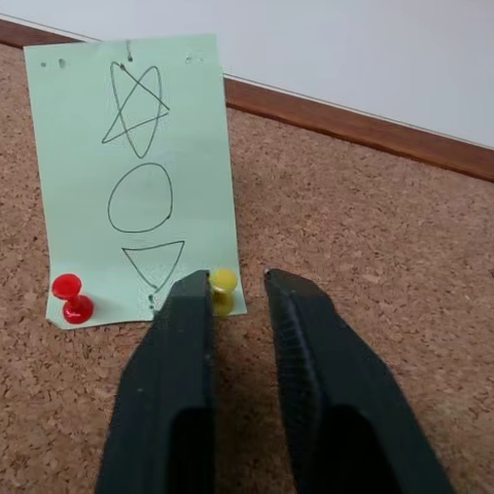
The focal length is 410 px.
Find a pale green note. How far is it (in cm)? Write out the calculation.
Pixel: (133, 133)
Edge pixels: (121, 41), (148, 319)
Apparent size = √((148 - 121)² + (319 - 41)²) = 279 px
Actual size ≈ 7.3 cm
Distance from the camera = focal length × actual size / apparent size = 410 × 7.3 / 279 = 10.7 cm
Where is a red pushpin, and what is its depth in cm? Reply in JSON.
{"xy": [77, 308], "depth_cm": 9.8}
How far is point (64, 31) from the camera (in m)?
0.20
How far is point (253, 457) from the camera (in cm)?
8.0
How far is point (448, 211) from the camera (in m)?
0.13
